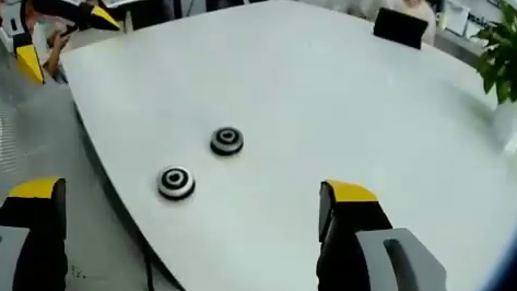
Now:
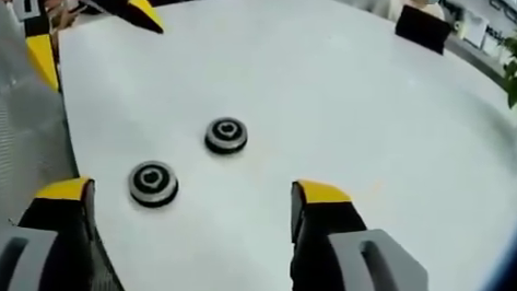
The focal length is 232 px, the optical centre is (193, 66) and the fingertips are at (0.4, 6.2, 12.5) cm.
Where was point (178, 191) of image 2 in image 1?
[195, 188]
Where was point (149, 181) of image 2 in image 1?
[173, 180]
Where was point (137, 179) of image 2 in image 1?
[164, 179]
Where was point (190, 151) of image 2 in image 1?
[199, 155]
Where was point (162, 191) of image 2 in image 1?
[183, 188]
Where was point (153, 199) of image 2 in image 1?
[177, 194]
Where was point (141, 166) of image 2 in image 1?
[166, 169]
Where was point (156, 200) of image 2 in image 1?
[179, 195]
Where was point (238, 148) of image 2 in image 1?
[237, 150]
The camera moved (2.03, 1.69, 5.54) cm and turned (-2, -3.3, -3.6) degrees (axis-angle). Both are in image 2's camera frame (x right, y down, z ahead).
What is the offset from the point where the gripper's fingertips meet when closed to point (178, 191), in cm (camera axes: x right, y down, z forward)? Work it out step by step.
In image 1: (195, 188)
Lens distortion: large, but it has little effect on this depth
Corrected for the turn = (195, 188) rotated by (2, 3.3, 3.6) degrees = (201, 178)
Parallax in x = 201 − 178 = 23 px
Pixels from centre = 201 − 193 = 8 px
Depth = (focal length × move right − pixels from centre × move ahead) / parallax = (232 × 2.03 − 8 × 5.54) / 23 = (470.96 − 44.32) / 23 = 426.64 / 23 = 18.5 cm
Right of the camera ≈ -1.3 cm
Down from the camera ≈ 11.1 cm
Offset = (right, down, depth) − fingertips = (-1.3, 11.1, 18.5) − (0.4, 6.2, 12.5) = (-1.7, 4.9, 6.0) cm
Between the fingers? no
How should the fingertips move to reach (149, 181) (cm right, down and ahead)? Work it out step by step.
In image 1: (173, 180)
Lens distortion: large, but it has little effect on this depth
Corrected for the turn = (173, 180) rotated by (2, 3.3, 3.6) degrees = (180, 169)
Parallax in x = 180 − 149 = 31 px
Pixels from centre = 180 − 193 = -13 px
Depth = (focal length × move right − pixels from centre × move ahead) / parallax = (232 × 2.03 − (-13) × 5.54) / 31 = (470.96 − (-72.02)) / 31 = 542.98 / 31 = 17.5 cm
Right of the camera ≈ -3.7 cm
Down from the camera ≈ 9.6 cm
Offset = (right, down, depth) − fingertips = (-3.7, 9.6, 17.5) − (0.4, 6.2, 12.5) = (-4.1, 3.4, 5.0) cm
Between the fingers? no
